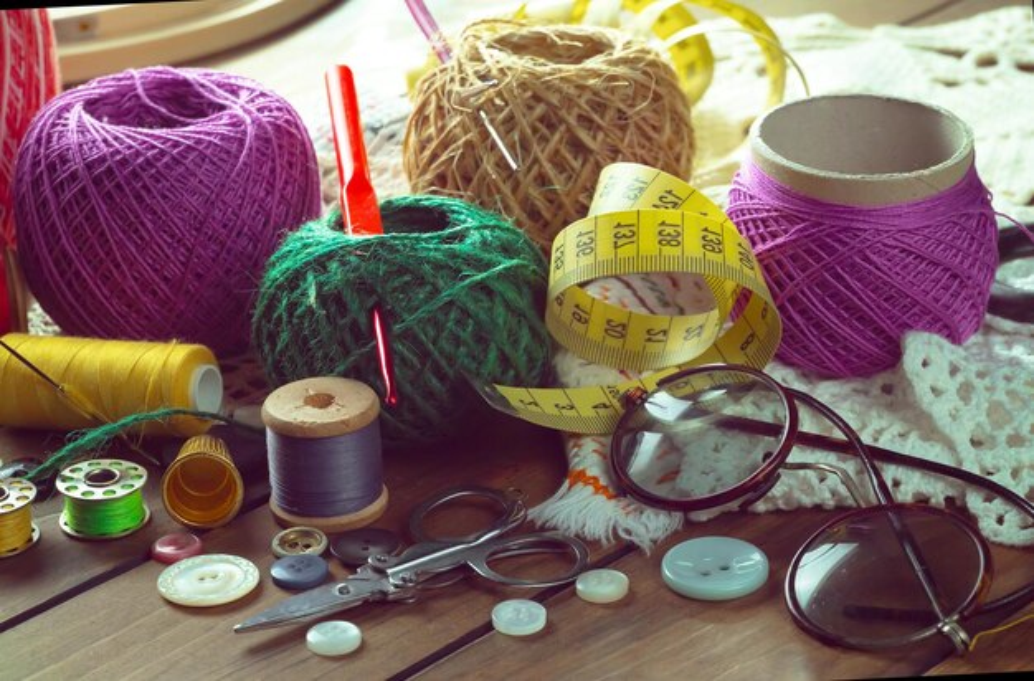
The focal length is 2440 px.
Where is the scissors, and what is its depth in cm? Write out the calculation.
Location: (431, 562)
Edge pixels: (233, 628), (577, 539)
Span in pixels = √((577 - 233)² + (628 - 539)²) = 355 px
Actual span ≈ 9.5 cm
Depth = focal length · actual span / span in pixels = 2440 · 9.5 / 355 = 65.3 cm
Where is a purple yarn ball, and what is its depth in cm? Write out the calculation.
Location: (161, 202)
Edge pixels: (25, 275), (303, 126)
Span in pixels = √((303 - 25)² + (275 - 126)²) = 315 px
Actual span ≈ 9.7 cm
Depth = focal length · actual span / span in pixels = 2440 · 9.7 / 315 = 75.1 cm
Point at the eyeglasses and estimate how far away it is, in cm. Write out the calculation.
Location: (846, 554)
Edge pixels: (631, 395), (1001, 610)
Span in pixels = √((1001 - 631)² + (610 - 395)²) = 428 px
Actual span ≈ 11.5 cm
Depth = focal length · actual span / span in pixels = 2440 · 11.5 / 428 = 65.6 cm
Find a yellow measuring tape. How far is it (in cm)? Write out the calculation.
Location: (640, 339)
Edge pixels: (531, 419), (722, 214)
Span in pixels = √((722 - 531)² + (419 - 214)²) = 280 px
Actual span ≈ 8.2 cm
Depth = focal length · actual span / span in pixels = 2440 · 8.2 / 280 = 71.5 cm
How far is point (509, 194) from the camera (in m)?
0.761
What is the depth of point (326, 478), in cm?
67.3
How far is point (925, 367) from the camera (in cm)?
69.7
